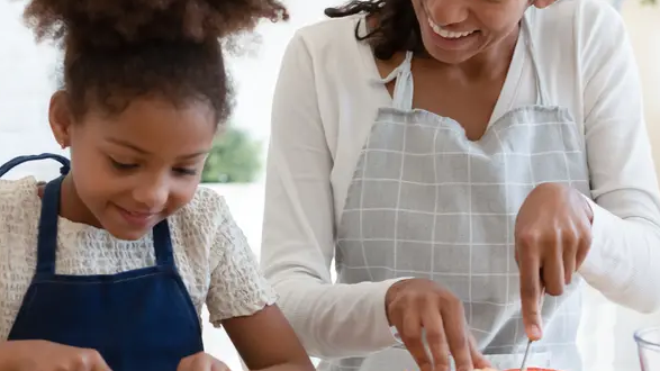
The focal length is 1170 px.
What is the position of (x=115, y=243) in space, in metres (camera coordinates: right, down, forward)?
(-0.24, 0.06, 1.30)

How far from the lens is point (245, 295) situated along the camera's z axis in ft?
4.41

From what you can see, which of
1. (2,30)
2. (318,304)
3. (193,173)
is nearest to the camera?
(193,173)

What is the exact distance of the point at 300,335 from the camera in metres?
1.49

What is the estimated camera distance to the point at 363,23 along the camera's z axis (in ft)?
5.52

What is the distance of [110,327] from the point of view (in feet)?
4.12

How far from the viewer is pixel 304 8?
10.5ft

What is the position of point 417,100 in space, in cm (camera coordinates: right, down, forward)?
(12, -12, 162)

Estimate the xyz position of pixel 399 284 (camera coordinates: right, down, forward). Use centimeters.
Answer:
(8, 12, 136)

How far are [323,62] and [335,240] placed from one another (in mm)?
248

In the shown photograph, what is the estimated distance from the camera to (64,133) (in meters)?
1.26

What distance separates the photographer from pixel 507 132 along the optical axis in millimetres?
1584

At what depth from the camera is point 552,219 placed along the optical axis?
1.26m

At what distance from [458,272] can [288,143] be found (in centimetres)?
29

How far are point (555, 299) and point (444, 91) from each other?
0.32 meters

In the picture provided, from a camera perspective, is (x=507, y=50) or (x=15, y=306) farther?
(x=507, y=50)

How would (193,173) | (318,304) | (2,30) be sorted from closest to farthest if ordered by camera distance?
(193,173) → (318,304) → (2,30)

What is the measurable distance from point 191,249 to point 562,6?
68cm

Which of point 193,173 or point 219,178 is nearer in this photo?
point 193,173

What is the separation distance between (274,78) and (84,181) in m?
2.04

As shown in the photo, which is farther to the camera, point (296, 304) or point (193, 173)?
point (296, 304)

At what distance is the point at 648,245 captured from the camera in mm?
1517

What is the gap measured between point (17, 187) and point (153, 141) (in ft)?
0.67
